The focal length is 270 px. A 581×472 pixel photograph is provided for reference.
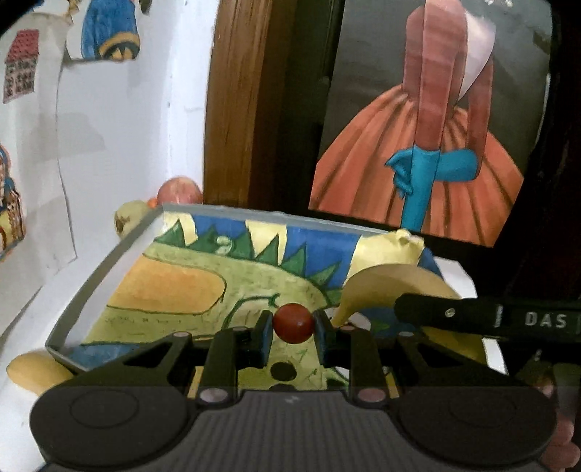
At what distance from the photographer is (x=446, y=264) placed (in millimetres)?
380

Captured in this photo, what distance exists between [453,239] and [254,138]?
0.613m

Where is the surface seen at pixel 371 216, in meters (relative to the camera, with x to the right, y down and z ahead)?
(0.200, -0.091, 0.664)

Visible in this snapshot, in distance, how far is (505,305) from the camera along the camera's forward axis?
0.291 feet

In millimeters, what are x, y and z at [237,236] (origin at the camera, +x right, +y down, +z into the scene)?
(-72, -20, 343)

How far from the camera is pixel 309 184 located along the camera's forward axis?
632mm

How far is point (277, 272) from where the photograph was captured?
30.1cm

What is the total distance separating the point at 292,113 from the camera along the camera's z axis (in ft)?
1.759

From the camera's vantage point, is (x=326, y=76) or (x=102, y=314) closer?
(x=102, y=314)

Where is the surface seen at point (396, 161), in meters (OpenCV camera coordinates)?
(0.244, -0.215, 0.574)

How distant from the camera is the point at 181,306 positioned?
23.6 centimetres

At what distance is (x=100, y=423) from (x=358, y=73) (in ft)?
2.066

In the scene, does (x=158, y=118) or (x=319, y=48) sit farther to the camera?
(x=319, y=48)

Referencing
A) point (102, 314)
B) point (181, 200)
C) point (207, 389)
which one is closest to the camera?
point (207, 389)

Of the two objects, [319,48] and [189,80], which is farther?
[319,48]

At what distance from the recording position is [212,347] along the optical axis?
8.6cm

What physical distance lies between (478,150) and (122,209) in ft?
2.466

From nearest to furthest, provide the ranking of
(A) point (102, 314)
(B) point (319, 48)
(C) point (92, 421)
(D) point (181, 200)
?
1. (C) point (92, 421)
2. (A) point (102, 314)
3. (D) point (181, 200)
4. (B) point (319, 48)

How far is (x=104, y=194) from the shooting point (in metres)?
0.261

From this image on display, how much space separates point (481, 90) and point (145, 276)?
2.508 ft

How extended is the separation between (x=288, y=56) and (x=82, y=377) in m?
0.594

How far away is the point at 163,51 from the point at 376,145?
1.561 feet

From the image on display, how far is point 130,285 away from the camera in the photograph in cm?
24.3
